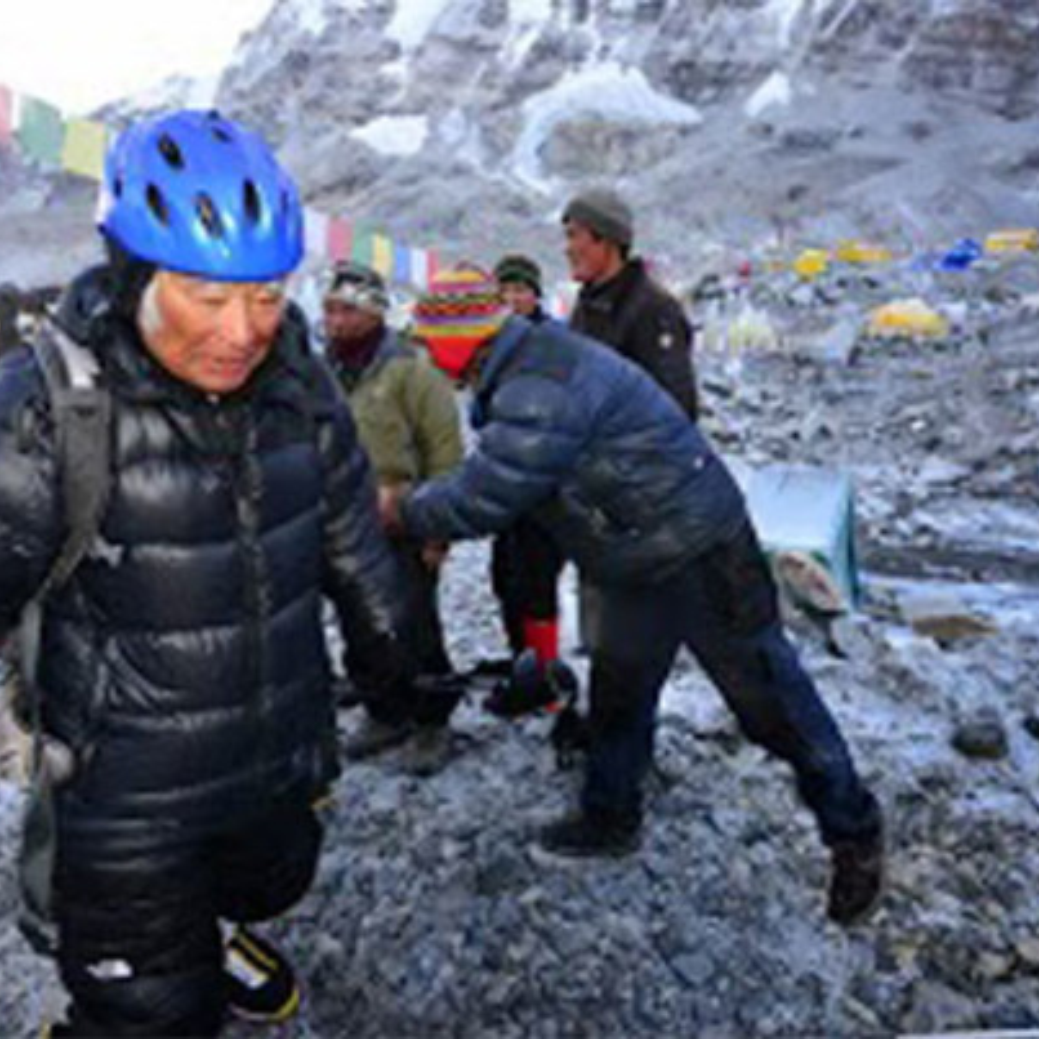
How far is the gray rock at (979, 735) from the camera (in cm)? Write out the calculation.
Opposite edges: (950, 736), (1008, 736)
True span ~ 26.5 cm
Span in the image = 1008 - 950 = 58 px
Focal length ~ 900 px
Depth = focal length * true span / span in the image = 900 * 26.5 / 58 = 411.2 cm
